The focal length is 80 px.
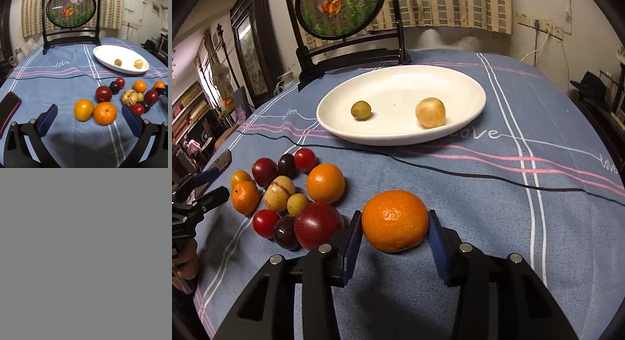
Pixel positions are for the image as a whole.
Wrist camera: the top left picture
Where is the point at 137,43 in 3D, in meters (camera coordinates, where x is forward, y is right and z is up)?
(1.051, 0.939, 0.716)

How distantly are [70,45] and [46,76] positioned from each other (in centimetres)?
31.8

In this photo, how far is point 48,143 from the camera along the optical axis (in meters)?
0.11

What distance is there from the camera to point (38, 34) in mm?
892

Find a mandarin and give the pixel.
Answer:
(159, 85)

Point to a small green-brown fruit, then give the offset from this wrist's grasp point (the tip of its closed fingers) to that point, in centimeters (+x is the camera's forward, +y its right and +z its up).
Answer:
(118, 62), offset (13.1, 11.4, 11.0)

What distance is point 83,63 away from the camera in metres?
0.30

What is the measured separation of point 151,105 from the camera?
0.15 m

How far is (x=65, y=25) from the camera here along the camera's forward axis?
1.239ft

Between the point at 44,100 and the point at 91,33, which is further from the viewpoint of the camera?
the point at 91,33

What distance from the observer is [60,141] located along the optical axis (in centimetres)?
11.2

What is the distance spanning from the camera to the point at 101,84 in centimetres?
21.3

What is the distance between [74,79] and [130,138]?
206 millimetres

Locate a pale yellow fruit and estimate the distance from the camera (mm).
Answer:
(138, 63), 255 mm

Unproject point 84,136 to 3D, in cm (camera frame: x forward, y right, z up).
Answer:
(12.0, -0.1, -9.4)

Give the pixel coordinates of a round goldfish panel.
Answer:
[71, 13]

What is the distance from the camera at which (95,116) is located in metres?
0.13

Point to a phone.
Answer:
(4, 113)

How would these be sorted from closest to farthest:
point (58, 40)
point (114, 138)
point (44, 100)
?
1. point (114, 138)
2. point (44, 100)
3. point (58, 40)

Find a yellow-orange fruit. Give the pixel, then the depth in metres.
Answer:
(83, 109), 0.131 metres

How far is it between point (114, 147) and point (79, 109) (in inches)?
3.87

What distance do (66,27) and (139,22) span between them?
129.9 cm

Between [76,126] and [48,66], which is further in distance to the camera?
[48,66]
